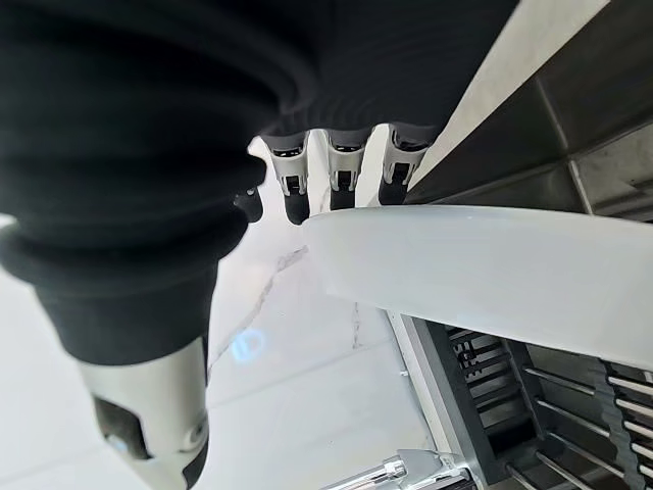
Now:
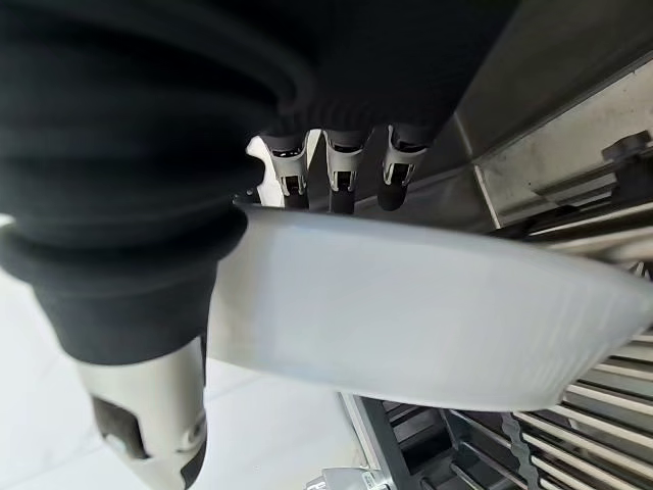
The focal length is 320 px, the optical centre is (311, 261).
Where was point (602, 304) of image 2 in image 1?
out of view
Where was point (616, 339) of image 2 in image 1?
out of view
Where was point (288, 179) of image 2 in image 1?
on the gripper
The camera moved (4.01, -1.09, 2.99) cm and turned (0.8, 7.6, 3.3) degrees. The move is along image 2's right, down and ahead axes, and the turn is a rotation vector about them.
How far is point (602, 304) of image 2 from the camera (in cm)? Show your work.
In image 1: out of view, so can't triangulate
Depth by eye ~ 10.1 cm
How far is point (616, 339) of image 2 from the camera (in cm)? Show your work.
In image 1: out of view, so can't triangulate
Depth by eye ~ 10.9 cm
